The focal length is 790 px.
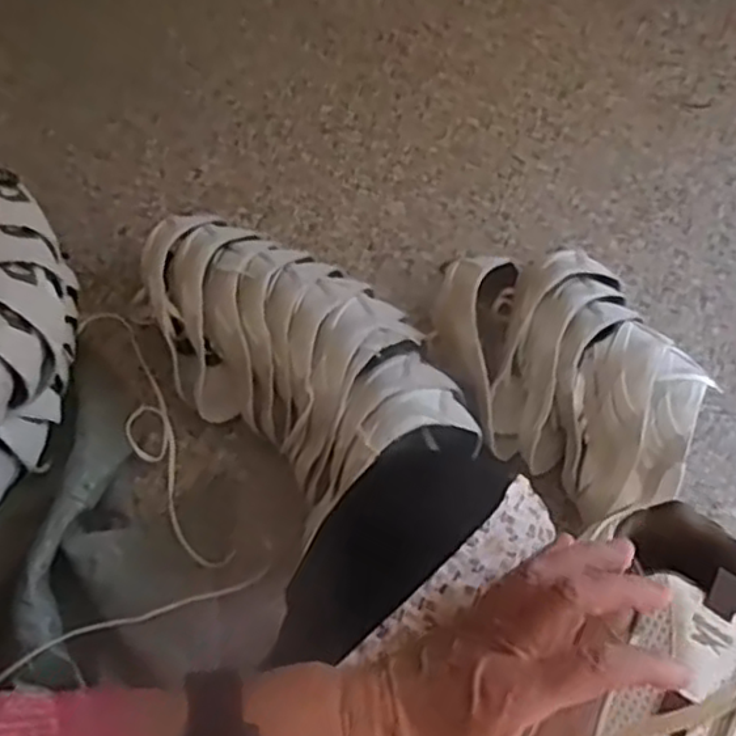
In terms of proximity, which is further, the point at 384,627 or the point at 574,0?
the point at 574,0

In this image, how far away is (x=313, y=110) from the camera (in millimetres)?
1177

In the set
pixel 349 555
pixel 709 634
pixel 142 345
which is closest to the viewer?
pixel 709 634

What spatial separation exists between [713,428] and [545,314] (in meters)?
0.250

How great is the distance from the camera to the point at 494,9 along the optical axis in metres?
1.264

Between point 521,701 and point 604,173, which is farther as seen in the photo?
point 604,173

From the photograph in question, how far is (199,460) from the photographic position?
3.091ft

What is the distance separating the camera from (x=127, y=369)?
100.6 centimetres

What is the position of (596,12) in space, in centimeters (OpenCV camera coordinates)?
(38.1, -59.2, 124.8)

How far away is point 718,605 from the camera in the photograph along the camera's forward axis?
0.394 m

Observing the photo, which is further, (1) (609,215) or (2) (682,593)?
(1) (609,215)

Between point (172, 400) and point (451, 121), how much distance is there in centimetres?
57.4

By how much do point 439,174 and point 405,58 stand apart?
247mm

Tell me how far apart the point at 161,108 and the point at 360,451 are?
70.1 cm

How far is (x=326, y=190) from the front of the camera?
110.5 centimetres

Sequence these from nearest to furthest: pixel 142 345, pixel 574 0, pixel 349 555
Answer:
pixel 349 555 → pixel 142 345 → pixel 574 0

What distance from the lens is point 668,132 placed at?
3.669 ft

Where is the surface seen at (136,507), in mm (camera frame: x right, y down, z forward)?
(-257, 155, 923)

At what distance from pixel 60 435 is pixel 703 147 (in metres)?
0.945

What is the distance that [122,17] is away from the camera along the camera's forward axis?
4.417ft

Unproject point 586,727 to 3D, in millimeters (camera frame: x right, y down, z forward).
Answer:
(105, 170, 380)

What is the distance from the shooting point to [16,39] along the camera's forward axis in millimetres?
1339

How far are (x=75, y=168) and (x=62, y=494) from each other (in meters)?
0.524
